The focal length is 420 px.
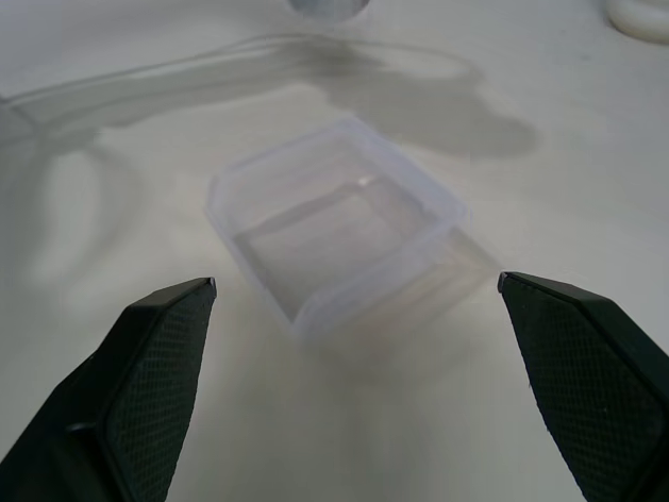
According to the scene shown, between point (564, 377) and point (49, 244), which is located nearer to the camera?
point (564, 377)

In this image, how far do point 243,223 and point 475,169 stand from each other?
164 millimetres

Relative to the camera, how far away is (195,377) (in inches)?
3.47

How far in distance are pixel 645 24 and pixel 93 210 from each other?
530 millimetres

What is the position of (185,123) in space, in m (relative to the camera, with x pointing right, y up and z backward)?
(-0.116, 0.099, -0.323)

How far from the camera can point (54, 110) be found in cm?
33.2

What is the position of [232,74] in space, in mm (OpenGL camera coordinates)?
(-91, 156, -368)

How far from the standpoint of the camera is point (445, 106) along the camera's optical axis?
34.2 cm

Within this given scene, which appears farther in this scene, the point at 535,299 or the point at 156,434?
the point at 535,299

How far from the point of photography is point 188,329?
0.276ft

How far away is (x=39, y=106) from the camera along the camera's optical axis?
335 millimetres

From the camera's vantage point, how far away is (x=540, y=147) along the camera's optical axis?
0.313 metres

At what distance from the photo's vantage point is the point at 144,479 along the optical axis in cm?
6.2

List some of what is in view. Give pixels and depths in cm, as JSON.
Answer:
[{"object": "nearby box", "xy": [336, 228], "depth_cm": 26.0}]

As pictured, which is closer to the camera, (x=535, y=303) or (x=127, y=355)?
(x=127, y=355)

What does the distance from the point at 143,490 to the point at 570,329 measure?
0.076 meters

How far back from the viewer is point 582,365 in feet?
0.238

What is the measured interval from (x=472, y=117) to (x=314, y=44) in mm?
177
